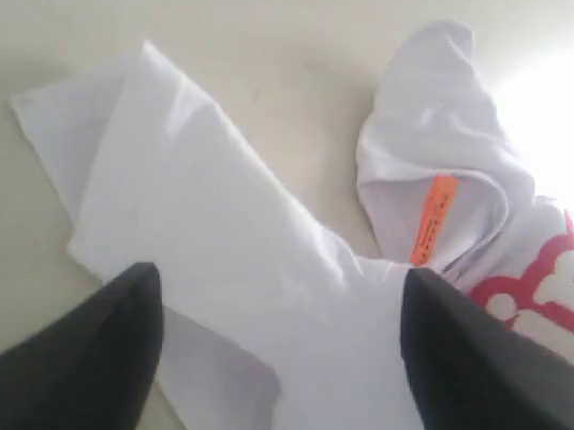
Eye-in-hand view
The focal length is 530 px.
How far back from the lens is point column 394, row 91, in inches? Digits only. 13.1
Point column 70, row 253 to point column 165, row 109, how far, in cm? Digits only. 6.8
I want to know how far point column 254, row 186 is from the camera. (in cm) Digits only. 21.3
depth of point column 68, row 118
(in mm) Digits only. 222
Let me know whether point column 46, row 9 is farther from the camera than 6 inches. Yes
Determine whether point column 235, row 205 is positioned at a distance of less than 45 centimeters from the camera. Yes
